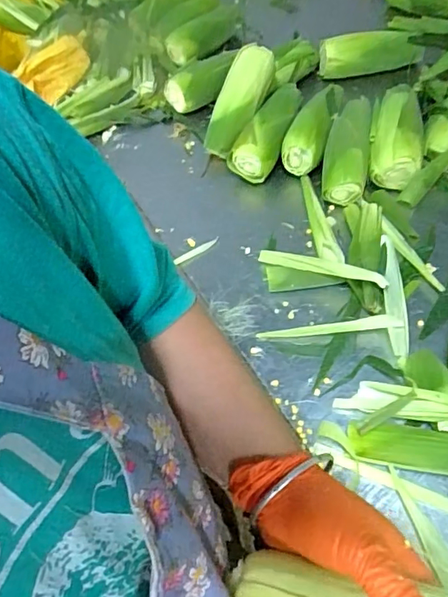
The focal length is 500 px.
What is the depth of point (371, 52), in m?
0.91
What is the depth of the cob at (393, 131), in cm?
77.8
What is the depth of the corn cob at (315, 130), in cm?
81.7
